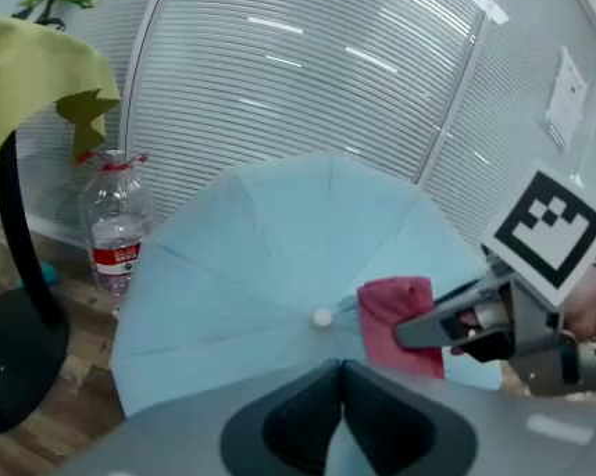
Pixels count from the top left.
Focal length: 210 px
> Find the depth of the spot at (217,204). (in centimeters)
38.6
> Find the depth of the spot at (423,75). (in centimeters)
57.6
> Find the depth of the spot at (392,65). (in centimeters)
57.3
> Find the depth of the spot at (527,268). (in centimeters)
7.5
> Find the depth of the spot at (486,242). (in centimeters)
9.7
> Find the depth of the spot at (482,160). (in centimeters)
68.6
